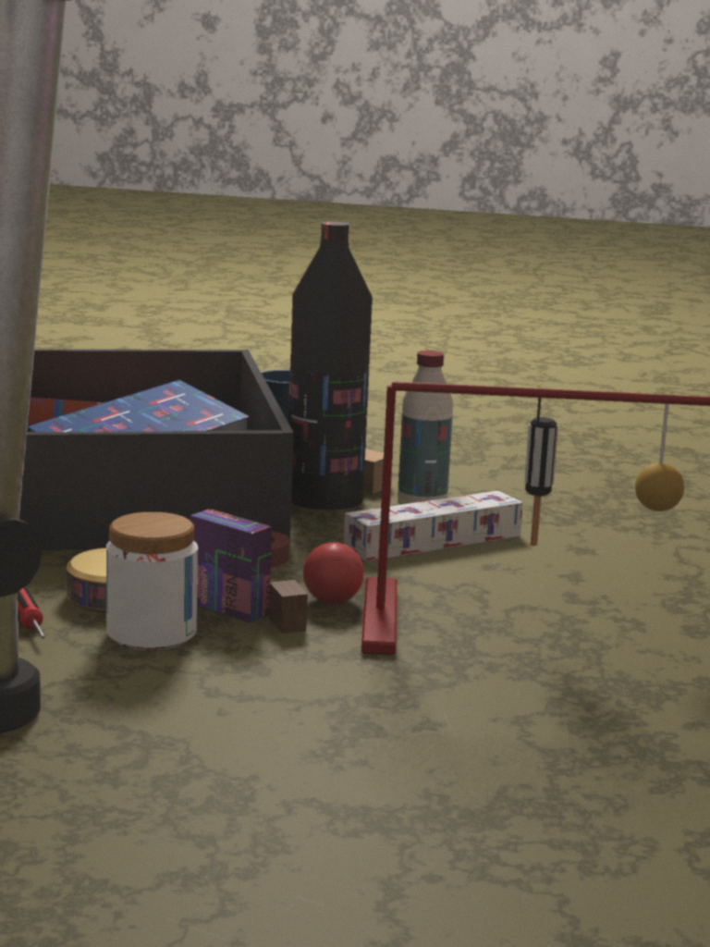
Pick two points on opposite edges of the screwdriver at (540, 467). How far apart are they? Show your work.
Real size ≈ 11.9 cm
Opposite edges: (534, 545), (544, 417)
Size in pixels = √((544 − 534)² + (545 − 417)²) = 128 px
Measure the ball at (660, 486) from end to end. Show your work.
Real size ≈ 4.1 cm
Opposite edges: (635, 486), (683, 486)
Size in pixels = 683 − 635 = 48 px
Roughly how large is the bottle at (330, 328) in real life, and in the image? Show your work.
Real size ≈ 31.5 cm
Opposite edges: (323, 510), (335, 222)
Size in pixels = √((335 − 323)² + (510 − 222)²) = 288 px
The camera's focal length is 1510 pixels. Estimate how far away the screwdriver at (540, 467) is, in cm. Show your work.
Distance = focal length × real size / size in pixels = 1510 × 11.9 / 128 = 140.4 cm
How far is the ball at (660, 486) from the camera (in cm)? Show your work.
Distance = focal length × real size / size in pixels = 1510 × 4.1 / 48 = 129.0 cm
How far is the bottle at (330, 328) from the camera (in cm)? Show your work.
Distance = focal length × real size / size in pixels = 1510 × 31.5 / 288 = 165.2 cm
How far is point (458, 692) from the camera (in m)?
1.230
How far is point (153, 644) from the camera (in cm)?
127.6
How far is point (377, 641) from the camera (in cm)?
129.4
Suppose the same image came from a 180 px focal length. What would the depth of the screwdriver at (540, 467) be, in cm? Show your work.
Distance = focal length × real size / size in pixels = 180 × 11.9 / 128 = 16.7 cm
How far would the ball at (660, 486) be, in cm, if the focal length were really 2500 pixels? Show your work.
Distance = focal length × real size / size in pixels = 2500 × 4.1 / 48 = 213.5 cm
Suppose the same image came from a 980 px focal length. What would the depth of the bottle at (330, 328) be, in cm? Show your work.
Distance = focal length × real size / size in pixels = 980 × 31.5 / 288 = 107.2 cm
